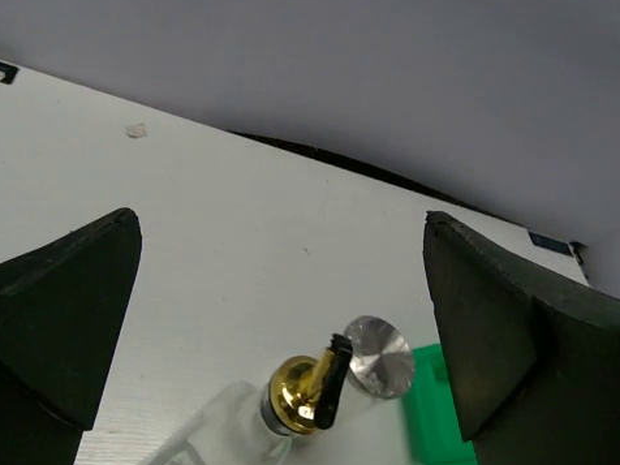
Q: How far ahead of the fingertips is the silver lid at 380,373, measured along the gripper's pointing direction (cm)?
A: 4.8
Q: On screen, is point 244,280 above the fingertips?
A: no
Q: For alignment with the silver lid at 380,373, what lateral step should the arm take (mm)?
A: 72 right
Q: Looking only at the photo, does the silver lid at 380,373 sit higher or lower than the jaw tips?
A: lower
